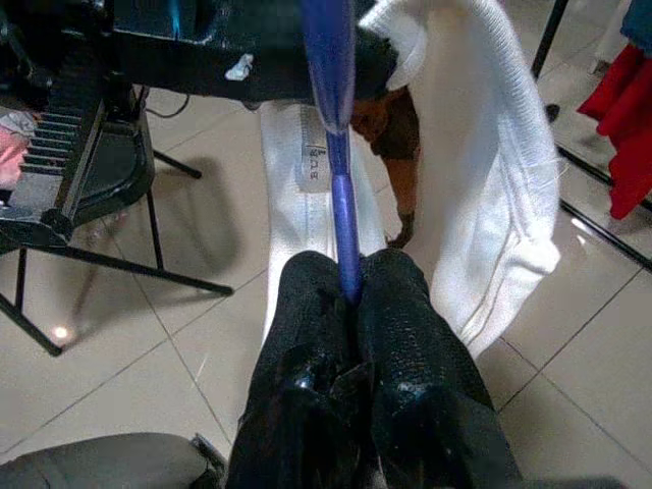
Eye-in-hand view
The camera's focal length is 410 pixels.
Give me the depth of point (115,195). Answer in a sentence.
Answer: Point (115,195) sits 68.1cm from the camera.
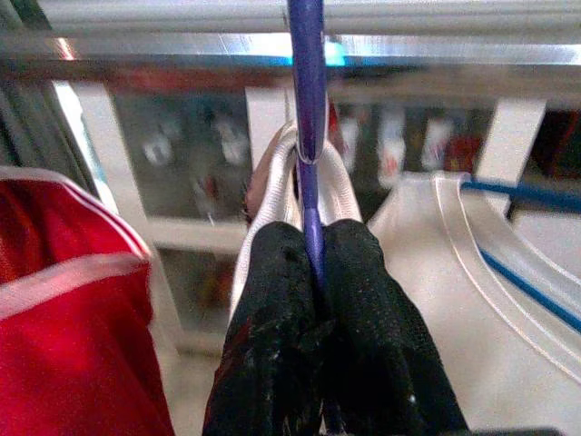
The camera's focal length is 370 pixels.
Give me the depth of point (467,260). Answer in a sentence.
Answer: Point (467,260) sits 23.8cm from the camera.
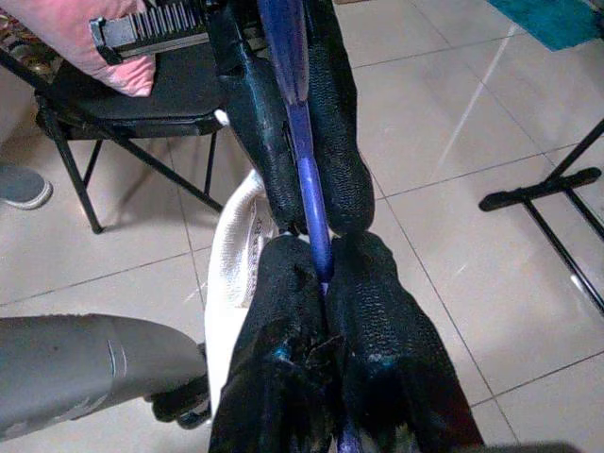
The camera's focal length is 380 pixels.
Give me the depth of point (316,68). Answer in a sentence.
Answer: Point (316,68) sits 10.2cm from the camera.
